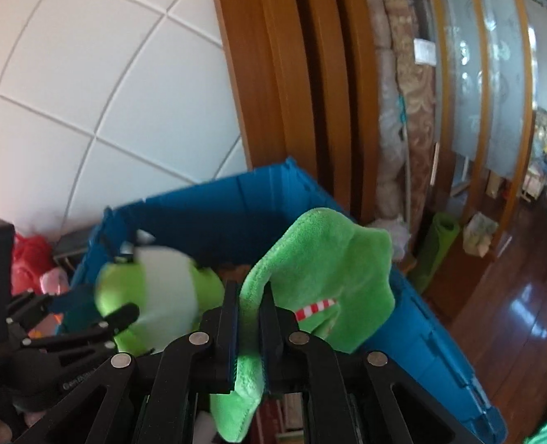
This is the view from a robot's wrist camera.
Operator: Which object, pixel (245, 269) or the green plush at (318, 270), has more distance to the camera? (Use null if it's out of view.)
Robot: pixel (245, 269)
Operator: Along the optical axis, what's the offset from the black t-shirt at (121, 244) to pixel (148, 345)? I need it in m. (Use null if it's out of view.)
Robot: null
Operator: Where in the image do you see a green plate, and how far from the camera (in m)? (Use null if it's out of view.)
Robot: null
